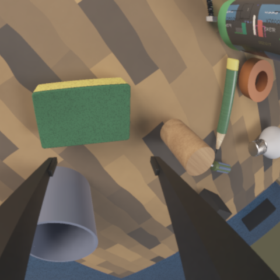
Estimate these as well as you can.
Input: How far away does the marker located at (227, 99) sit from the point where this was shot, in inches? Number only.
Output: 9.8
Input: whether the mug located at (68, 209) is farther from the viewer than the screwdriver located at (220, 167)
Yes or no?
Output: No
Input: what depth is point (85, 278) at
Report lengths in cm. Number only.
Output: 209.0
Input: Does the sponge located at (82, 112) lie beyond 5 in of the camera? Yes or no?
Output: Yes
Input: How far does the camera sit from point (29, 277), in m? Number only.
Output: 1.830
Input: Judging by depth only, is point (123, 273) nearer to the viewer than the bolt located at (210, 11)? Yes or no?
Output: No
